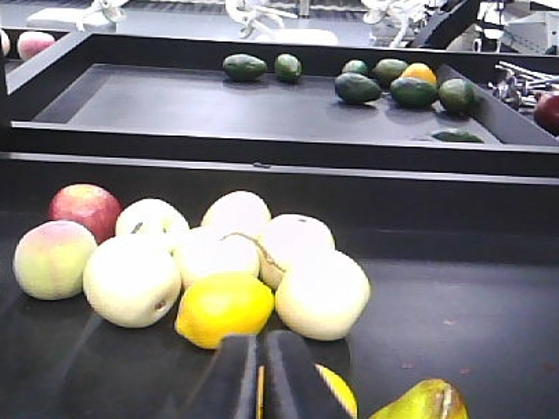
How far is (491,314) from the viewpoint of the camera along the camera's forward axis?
2.230ft

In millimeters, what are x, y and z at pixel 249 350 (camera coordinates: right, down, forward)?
(-5, 22, 107)

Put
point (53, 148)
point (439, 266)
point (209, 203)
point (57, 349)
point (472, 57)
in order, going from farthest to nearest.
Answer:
point (472, 57)
point (53, 148)
point (209, 203)
point (439, 266)
point (57, 349)

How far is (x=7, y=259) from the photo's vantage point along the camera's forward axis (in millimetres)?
726

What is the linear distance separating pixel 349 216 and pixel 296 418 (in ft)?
2.492

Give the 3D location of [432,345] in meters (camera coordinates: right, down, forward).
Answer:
(0.138, 0.123, 0.624)

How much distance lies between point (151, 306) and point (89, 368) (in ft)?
0.240

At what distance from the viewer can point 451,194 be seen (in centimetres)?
83.4

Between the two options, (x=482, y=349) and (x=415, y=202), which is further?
(x=415, y=202)

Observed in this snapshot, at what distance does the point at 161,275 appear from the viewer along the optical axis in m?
0.597

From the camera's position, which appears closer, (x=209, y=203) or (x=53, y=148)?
(x=209, y=203)

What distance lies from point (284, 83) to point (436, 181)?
29.05 inches

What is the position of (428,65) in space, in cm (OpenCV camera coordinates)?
(33.6, -32.7, 156.9)

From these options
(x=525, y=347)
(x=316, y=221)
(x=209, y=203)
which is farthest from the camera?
(x=209, y=203)

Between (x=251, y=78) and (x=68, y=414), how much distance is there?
3.529 ft

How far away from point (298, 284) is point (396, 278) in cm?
17.7

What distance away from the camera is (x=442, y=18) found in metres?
2.456

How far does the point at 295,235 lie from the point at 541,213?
350 mm

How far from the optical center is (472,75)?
62.48 inches

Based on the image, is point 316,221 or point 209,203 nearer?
point 316,221

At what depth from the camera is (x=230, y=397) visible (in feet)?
0.301

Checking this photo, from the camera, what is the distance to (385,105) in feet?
4.535

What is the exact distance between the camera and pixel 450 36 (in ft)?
8.103
